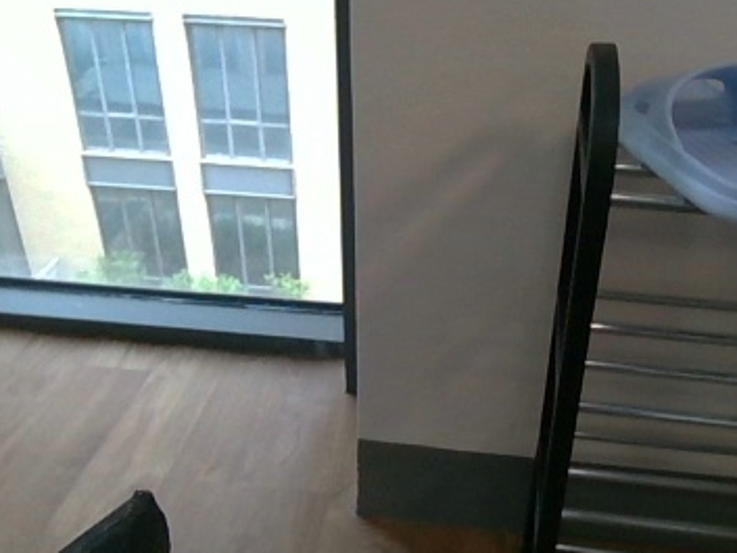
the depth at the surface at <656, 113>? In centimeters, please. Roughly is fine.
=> 53 cm
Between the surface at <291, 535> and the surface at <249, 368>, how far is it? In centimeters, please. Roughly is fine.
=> 35 cm
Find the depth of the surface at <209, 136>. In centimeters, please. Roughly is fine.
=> 136 cm
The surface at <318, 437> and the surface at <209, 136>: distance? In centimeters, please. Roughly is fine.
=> 54 cm
